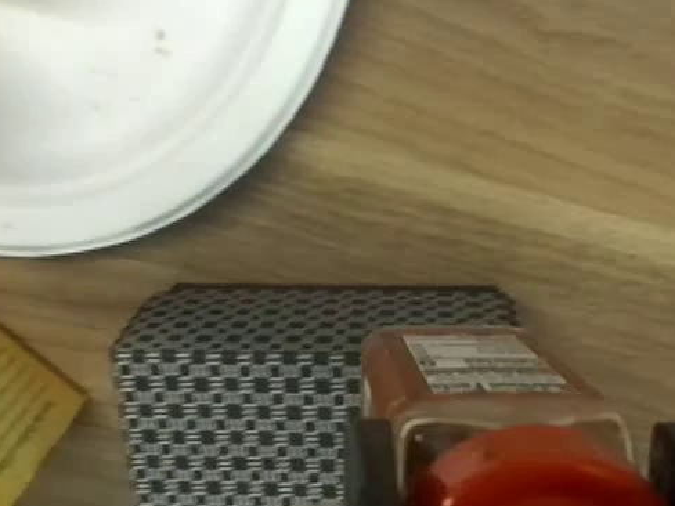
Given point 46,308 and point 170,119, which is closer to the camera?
point 170,119

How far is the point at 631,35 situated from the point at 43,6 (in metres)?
0.175

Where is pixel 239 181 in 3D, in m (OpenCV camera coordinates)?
(-0.031, -0.022, 0.328)

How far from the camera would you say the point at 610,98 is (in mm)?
307

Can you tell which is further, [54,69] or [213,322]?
[54,69]

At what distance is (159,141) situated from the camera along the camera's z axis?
0.315 m

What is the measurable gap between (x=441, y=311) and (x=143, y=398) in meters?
0.092

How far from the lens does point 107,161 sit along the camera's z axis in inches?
12.61

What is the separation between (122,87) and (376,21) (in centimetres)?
8.1

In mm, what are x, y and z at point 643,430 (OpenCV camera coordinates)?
(105, 61, 342)

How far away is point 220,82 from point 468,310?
100 millimetres

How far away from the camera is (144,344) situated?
0.927 ft

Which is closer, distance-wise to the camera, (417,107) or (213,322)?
(213,322)

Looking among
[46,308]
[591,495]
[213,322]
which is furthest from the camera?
[46,308]

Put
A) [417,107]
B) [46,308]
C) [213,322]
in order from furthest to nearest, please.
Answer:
[46,308] > [417,107] > [213,322]

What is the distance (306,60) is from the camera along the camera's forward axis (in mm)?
290

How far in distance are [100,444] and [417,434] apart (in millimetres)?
229

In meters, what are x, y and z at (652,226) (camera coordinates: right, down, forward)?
(0.098, -0.008, 0.318)

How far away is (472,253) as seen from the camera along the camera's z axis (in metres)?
0.328

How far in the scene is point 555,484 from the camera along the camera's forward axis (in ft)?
0.463

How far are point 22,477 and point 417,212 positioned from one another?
0.148m

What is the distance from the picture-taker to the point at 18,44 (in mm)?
319

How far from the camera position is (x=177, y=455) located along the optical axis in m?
0.293
